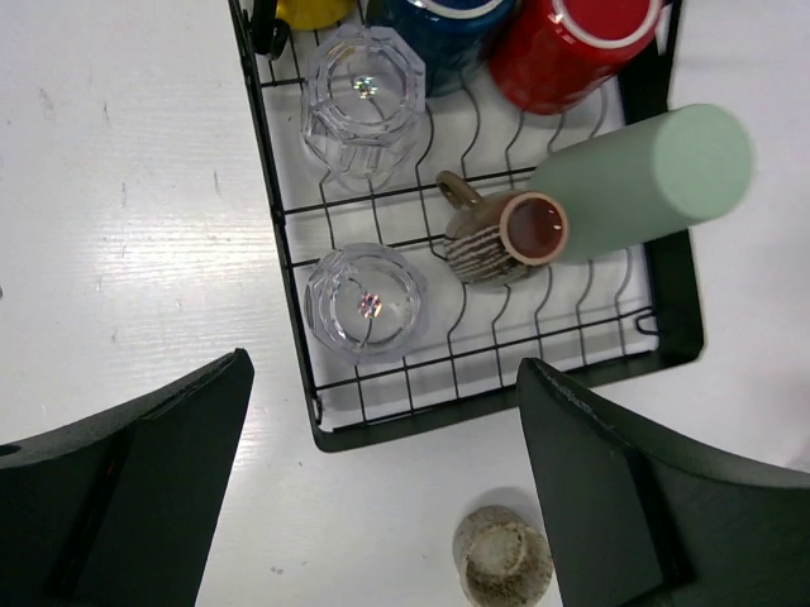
What's the sideways correction so the jaws line up with the pale green tumbler?
1: 141 millimetres right 2: 141 millimetres left
Answer:
1
How far is the brown glazed mug at (501, 234) from my fingertips?
1: 156 millimetres 2: 240 millimetres
Answer:
1
How much further along its pointing direction must the tool tip go to reach the level of the red mug at (563, 47)?
1: 135 millimetres 2: 227 millimetres
Answer:
2
